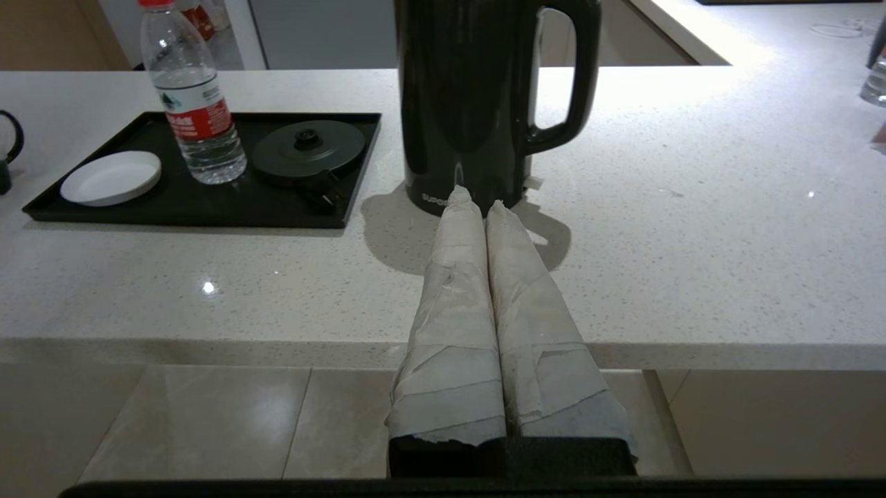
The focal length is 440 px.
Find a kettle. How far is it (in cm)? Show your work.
Position in the image: (471, 97)
Endpoints: (400, 107), (591, 107)
Size in the image = 591 - 400 = 191 px
Physical size: about 17.4 cm
Distance from the camera = focal length * physical size / size in the image = 440 * 17.4 / 191 = 40.1 cm
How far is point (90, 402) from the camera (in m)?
1.116
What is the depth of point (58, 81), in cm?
77.1
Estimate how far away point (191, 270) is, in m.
0.420
